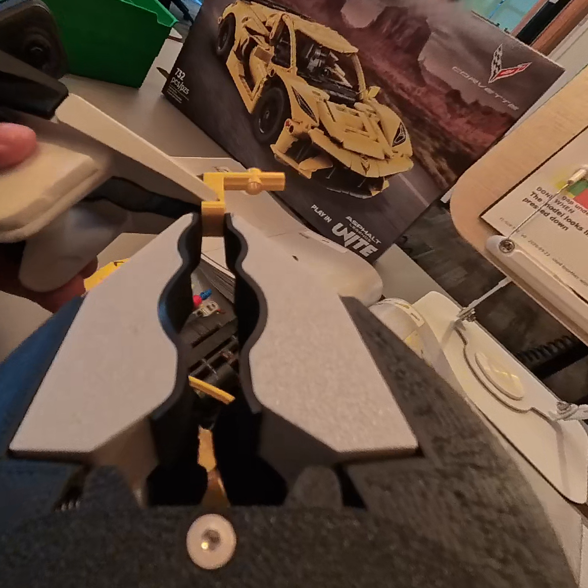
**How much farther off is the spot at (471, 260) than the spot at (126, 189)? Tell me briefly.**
About 122 inches further away.

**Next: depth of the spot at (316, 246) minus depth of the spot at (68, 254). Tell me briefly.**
That's about 12 inches.

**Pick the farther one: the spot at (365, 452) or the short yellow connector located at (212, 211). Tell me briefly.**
The short yellow connector located at (212, 211).

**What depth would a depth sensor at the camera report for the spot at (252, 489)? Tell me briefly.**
That's 8 inches.

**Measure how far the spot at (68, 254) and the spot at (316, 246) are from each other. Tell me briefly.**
Roughly 13 inches in a straight line.

